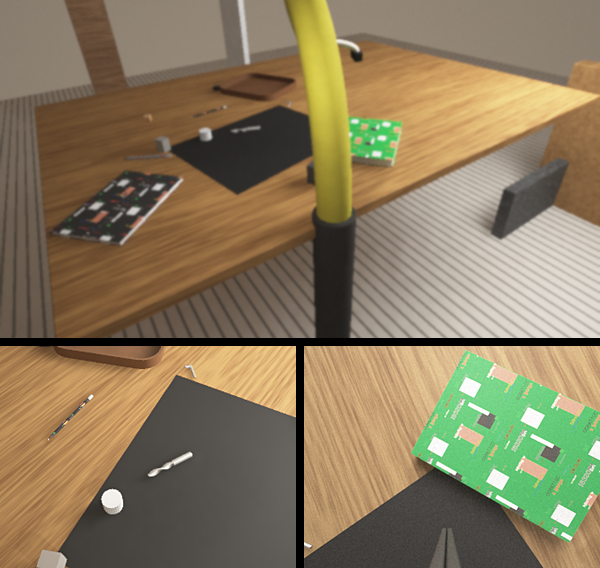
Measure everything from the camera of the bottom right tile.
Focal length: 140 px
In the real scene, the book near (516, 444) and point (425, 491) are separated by 15.1 centimeters, point to point.
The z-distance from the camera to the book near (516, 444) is 18.7 centimeters.
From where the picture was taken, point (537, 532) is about 20.3 centimeters away.
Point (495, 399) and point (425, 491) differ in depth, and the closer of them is point (495, 399).
